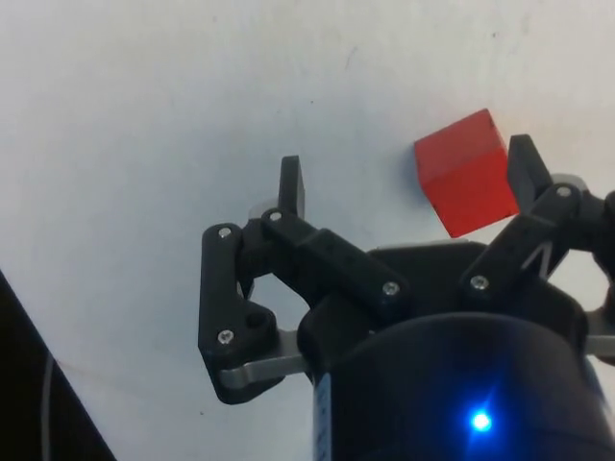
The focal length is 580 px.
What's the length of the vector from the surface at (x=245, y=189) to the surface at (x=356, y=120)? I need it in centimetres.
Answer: 9.4 centimeters
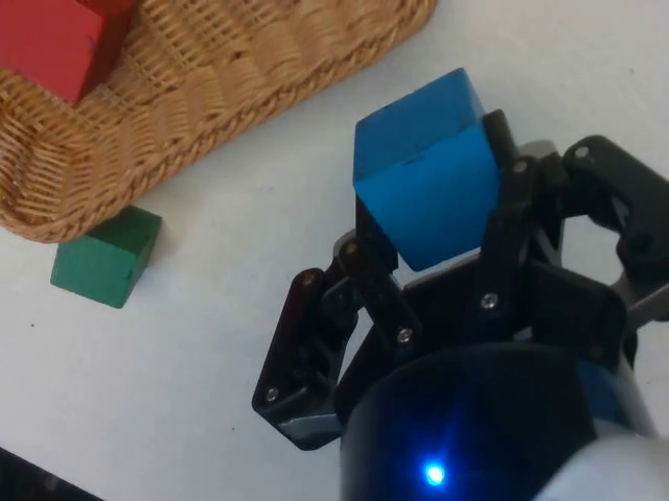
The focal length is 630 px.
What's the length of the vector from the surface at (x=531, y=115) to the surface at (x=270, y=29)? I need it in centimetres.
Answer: 16.0 centimeters
